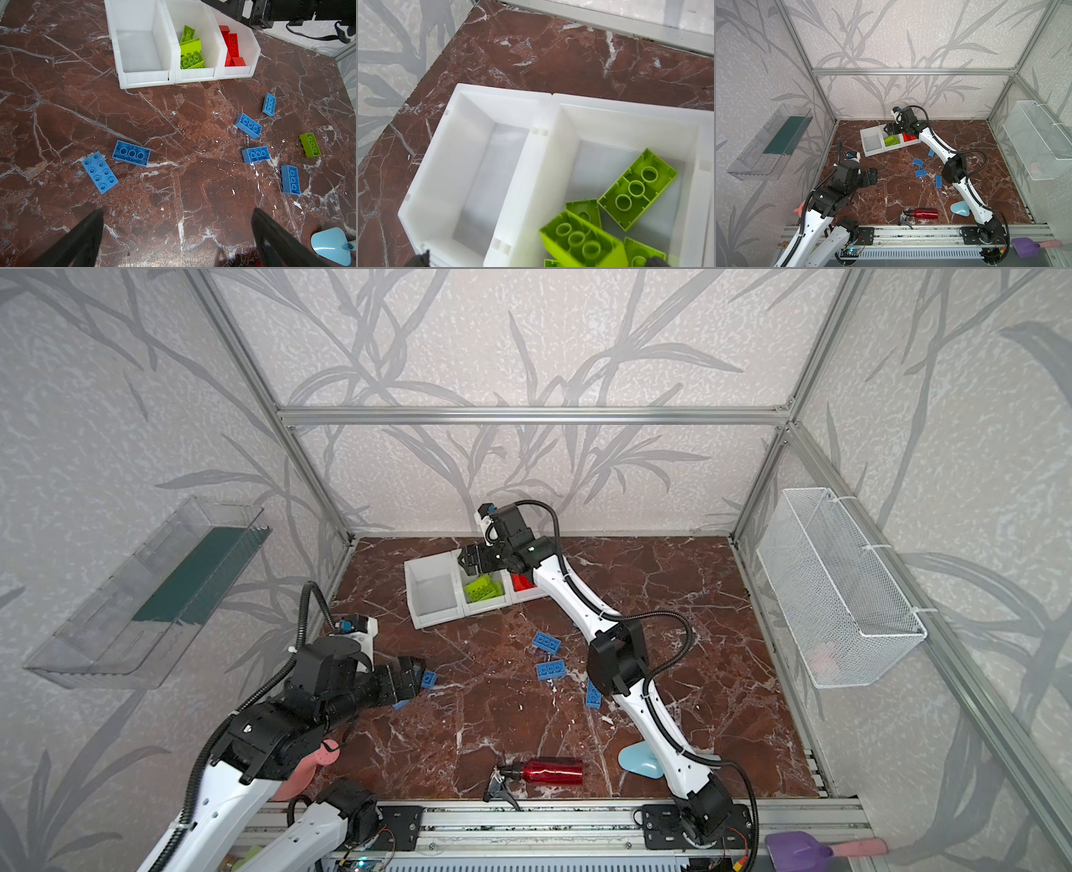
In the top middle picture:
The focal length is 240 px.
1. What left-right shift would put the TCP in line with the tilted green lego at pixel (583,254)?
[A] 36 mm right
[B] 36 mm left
[A] 36 mm right
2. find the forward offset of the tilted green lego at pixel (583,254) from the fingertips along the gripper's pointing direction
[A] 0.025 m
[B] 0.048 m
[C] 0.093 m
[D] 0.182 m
[B] 0.048 m
